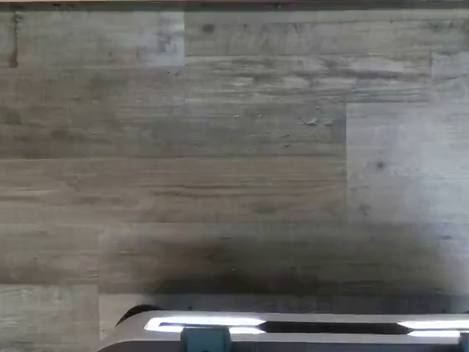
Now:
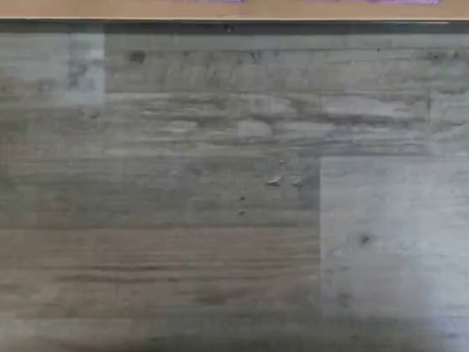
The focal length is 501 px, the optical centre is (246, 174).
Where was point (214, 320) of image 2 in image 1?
[267, 225]
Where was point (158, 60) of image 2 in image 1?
[225, 31]
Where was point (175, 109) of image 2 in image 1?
[237, 68]
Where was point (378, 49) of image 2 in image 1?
[391, 20]
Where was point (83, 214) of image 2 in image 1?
[169, 147]
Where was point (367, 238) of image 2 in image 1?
[382, 164]
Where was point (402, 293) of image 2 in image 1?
[408, 205]
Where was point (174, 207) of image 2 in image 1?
[237, 141]
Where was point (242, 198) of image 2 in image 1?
[287, 135]
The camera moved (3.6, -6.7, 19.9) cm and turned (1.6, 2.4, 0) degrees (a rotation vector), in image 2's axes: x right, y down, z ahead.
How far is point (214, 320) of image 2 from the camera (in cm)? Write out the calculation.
Match in image 1: (267, 225)
Lens distortion: small
With the camera's turn undone = (267, 225) rotated by (-1.6, -2.4, 0) degrees = (246, 239)
Disparity in y = 239 - 320 = -81 px
Pixels from centre = 239 - 174 = 65 px
Depth = (focal length * move down - pixels from centre * move ahead) / disparity = (501 * (-6.7) - 65 * 19.9) / (-81) = (-3356.7 - 1293.5) / (-81) = -4650.2 / (-81) = 57.4 cm
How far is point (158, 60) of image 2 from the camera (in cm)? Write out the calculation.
Match in image 1: (225, 31)
Lens distortion: small
With the camera's turn undone = (225, 31) rotated by (-1.6, -2.4, 0) degrees = (204, 46)
Disparity in x = 204 - 158 = 46 px
Pixels from centre = 204 - 246 = -42 px
Depth = (focal length * move right - pixels from centre * move ahead) / disparity = (501 * 3.6 - (-42) * 19.9) / 46 = (1803.6 - (-835.8)) / 46 = 2639.4 / 46 = 57.4 cm
